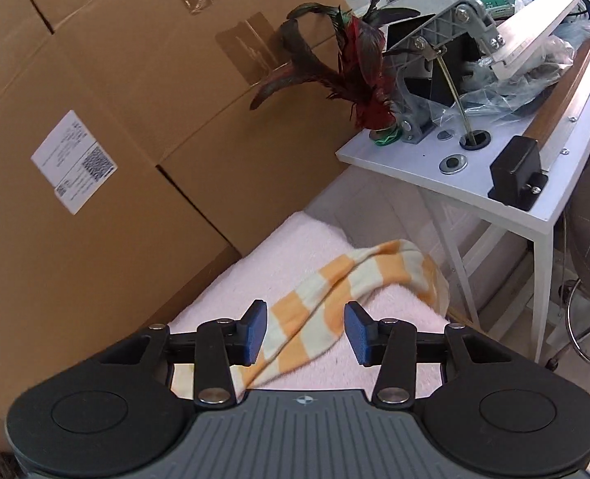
Of the point at <186, 143> and the point at <309, 410>, the camera is closer to the point at <309, 410>.
Of the point at <305, 190> and the point at <120, 124>, the camera is closer to the point at <120, 124>.
Of the point at <222, 172> and the point at <142, 163>, the camera is closer to the point at <142, 163>.
Looking through the camera, the point at <339, 472> is about 3.8 cm away.
Going straight from the point at <186, 143> to the point at <305, 190> covers 16.6 cm.
